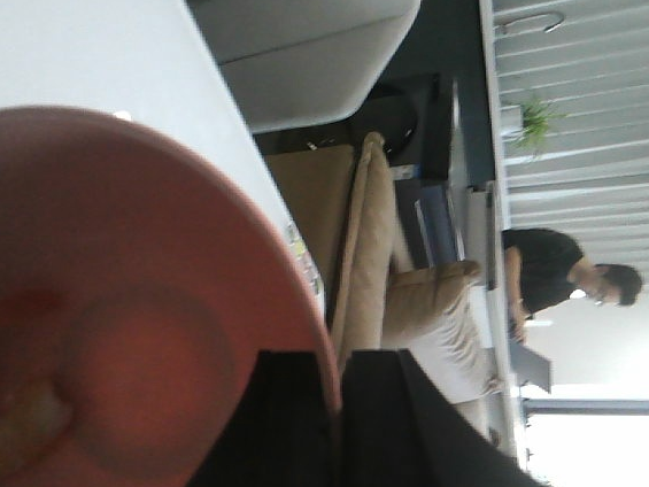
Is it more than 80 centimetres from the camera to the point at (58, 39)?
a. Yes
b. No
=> b. No
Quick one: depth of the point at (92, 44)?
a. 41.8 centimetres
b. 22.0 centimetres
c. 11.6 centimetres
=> a. 41.8 centimetres
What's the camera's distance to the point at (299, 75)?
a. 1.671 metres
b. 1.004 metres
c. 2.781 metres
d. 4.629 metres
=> b. 1.004 metres
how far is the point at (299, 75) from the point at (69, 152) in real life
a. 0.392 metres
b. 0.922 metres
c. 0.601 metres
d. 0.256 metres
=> b. 0.922 metres
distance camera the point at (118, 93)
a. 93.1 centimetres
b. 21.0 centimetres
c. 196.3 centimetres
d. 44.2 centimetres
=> d. 44.2 centimetres
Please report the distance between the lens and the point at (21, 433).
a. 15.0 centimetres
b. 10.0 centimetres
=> a. 15.0 centimetres
